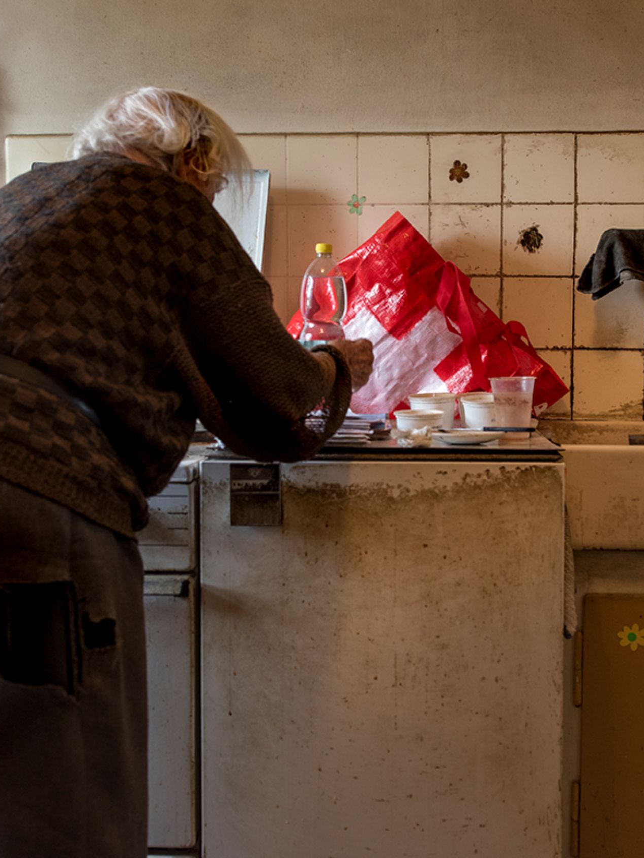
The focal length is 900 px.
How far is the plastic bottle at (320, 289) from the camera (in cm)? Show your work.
Edge pixels: (325, 243), (321, 343)
True size: about 25.9 cm
Apparent size = sqrt((325 - 321)^2 + (343 - 243)^2) = 100 px
Depth = focal length * true size / apparent size = 900 * 25.9 / 100 = 233.1 cm
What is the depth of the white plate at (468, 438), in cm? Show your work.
Edge pixels: (431, 434), (500, 437)
True size: about 13.0 cm
Apparent size = sqrt((500 - 431)^2 + (437 - 434)^2) = 69 px
Depth = focal length * true size / apparent size = 900 * 13.0 / 69 = 169.6 cm
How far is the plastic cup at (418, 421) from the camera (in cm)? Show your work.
Edge pixels: (393, 414), (444, 413)
True size: about 10.9 cm
Apparent size = sqrt((444 - 393)^2 + (414 - 413)^2) = 51 px
Depth = focal length * true size / apparent size = 900 * 10.9 / 51 = 192.4 cm
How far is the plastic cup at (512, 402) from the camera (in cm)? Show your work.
Edge pixels: (512, 376), (512, 428)
True size: about 11.1 cm
Apparent size = 428 - 376 = 52 px
Depth = focal length * true size / apparent size = 900 * 11.1 / 52 = 192.1 cm
